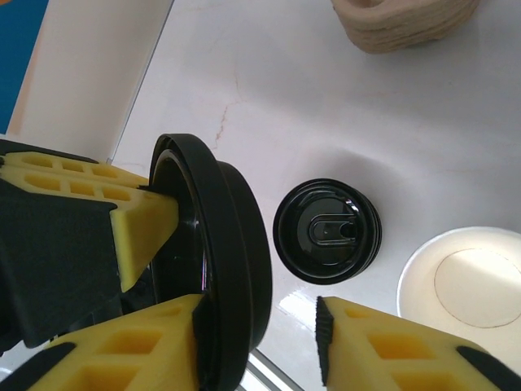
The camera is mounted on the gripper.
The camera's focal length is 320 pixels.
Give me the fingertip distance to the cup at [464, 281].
23.7 centimeters
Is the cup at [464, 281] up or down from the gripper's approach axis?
down
